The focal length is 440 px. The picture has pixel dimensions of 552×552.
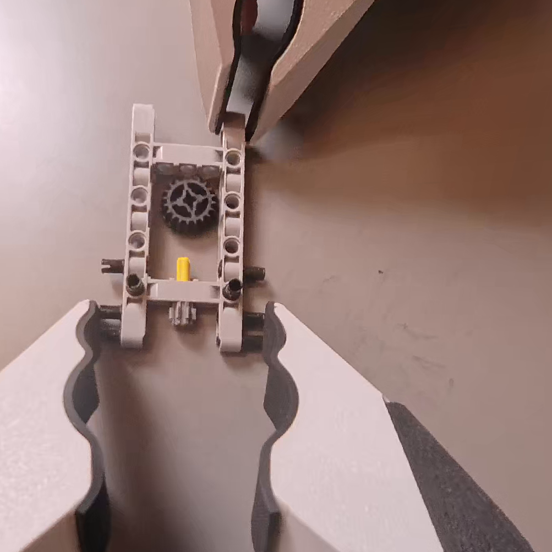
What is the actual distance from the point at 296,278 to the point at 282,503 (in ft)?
0.345

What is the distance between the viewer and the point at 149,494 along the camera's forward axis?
129 millimetres

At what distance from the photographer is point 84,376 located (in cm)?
9.2

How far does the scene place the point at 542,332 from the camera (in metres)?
0.181

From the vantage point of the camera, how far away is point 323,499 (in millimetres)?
70

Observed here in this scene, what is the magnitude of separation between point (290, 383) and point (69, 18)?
17.5 cm

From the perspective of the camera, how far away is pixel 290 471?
7.5cm

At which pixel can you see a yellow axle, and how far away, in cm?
[182, 268], 15.1 cm

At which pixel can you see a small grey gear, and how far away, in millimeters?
[180, 314], 147 millimeters

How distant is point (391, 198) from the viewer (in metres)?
0.187

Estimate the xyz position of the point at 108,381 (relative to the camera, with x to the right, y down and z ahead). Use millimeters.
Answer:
(-57, 37, 139)

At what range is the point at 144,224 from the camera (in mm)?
154

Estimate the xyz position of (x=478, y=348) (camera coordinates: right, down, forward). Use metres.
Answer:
(0.069, 0.029, 0.173)

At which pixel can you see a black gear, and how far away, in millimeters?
[190,203], 164 millimeters

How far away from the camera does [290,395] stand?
9.7 centimetres

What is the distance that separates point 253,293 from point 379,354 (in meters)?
0.049
